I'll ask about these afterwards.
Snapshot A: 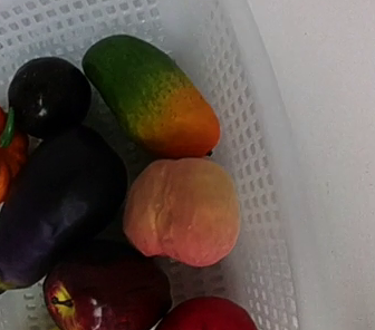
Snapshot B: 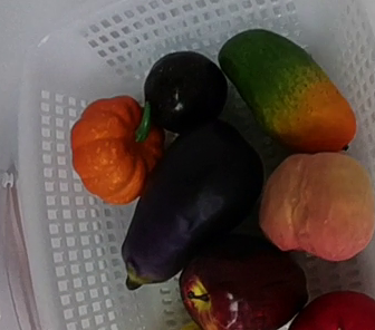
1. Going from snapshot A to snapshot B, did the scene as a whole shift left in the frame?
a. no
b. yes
a.
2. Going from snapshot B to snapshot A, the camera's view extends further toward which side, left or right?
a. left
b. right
b.
